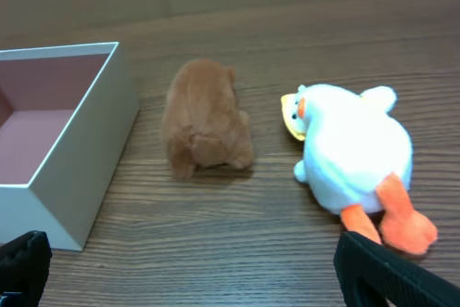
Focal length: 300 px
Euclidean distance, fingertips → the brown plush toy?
16.7 cm.
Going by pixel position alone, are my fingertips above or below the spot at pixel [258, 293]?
Above.
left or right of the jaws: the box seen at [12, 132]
Left.
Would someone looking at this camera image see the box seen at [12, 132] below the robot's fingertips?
No.
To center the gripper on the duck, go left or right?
Right.
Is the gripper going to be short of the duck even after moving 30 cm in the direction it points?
No.
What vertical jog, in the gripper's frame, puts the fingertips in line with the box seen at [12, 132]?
Down by 8.2 cm.
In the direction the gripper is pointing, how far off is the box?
28.3 cm.
